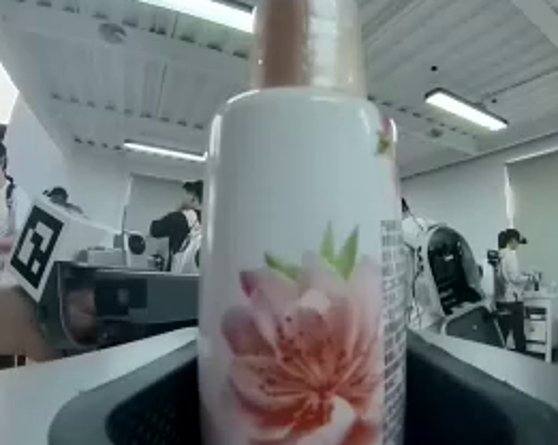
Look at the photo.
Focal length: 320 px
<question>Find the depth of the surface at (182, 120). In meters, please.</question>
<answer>Its depth is about 4.189 m.</answer>
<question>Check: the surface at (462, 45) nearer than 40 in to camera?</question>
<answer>No.</answer>
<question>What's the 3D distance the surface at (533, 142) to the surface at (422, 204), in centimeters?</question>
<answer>Just about 194.8 cm.</answer>
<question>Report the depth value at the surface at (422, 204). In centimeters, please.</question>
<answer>That's 490.4 cm.</answer>
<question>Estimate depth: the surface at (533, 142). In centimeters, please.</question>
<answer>Approximately 346.3 cm.</answer>
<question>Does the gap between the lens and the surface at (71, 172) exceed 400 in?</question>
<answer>No.</answer>
